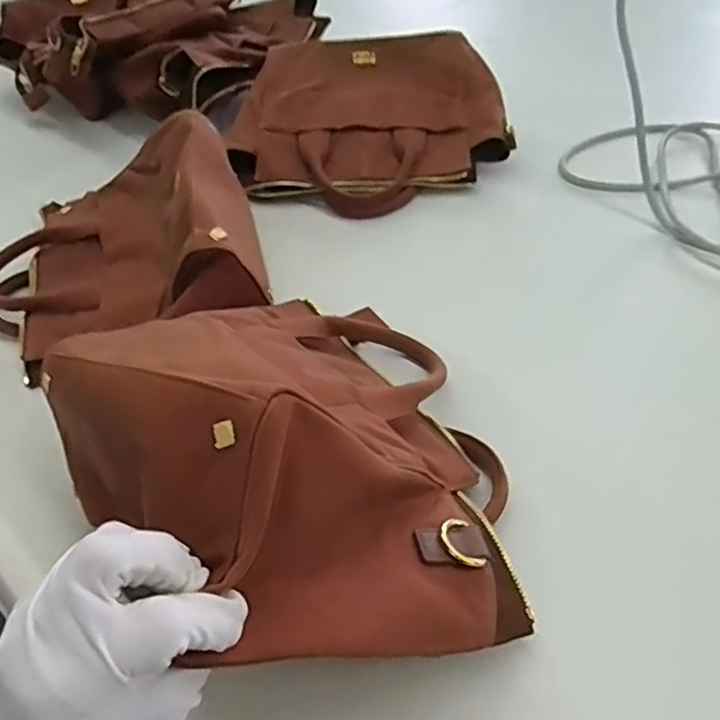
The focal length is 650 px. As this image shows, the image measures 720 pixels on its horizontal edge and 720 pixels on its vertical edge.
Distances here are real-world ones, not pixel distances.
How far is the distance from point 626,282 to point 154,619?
0.474 meters

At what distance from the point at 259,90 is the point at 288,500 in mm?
573

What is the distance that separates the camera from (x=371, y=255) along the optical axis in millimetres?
595

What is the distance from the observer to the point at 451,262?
1.932 ft

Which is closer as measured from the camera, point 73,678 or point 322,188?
point 73,678

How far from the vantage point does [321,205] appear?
668 mm

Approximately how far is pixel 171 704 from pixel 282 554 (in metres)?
0.069

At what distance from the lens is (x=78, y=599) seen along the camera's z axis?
21.9cm

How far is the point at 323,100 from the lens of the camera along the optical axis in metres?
0.709

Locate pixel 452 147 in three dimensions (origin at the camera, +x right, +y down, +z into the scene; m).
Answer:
(0.095, -0.216, 0.667)

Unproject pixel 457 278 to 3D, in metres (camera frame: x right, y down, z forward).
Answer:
(0.086, -0.072, 0.575)

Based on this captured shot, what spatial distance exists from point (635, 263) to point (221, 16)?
1.973ft

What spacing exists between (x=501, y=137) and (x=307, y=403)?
48.6 centimetres

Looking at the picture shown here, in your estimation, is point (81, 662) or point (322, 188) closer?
point (81, 662)

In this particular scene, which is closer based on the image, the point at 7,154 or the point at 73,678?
the point at 73,678

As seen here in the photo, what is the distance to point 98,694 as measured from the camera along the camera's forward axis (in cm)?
21.8

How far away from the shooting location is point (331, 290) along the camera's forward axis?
1.819 ft

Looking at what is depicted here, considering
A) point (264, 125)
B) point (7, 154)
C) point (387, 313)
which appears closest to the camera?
point (387, 313)

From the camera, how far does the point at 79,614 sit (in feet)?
0.713

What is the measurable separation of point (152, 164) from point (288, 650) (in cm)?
48.9

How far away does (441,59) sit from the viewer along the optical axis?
0.711 m

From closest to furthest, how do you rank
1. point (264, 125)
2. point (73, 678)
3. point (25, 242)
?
point (73, 678) → point (25, 242) → point (264, 125)

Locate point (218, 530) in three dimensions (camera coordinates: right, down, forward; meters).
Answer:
(-0.057, 0.069, 0.264)
